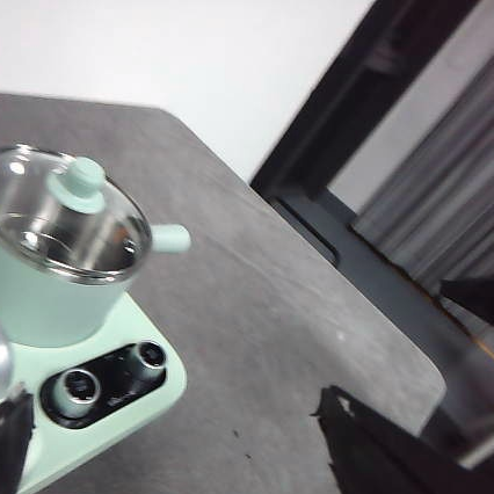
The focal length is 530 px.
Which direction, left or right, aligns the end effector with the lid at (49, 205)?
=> Left.
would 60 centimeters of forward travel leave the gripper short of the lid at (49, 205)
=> No.
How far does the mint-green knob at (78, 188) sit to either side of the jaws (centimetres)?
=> 7.9 centimeters left.
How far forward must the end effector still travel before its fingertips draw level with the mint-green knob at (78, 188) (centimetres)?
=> 30.3 centimeters.
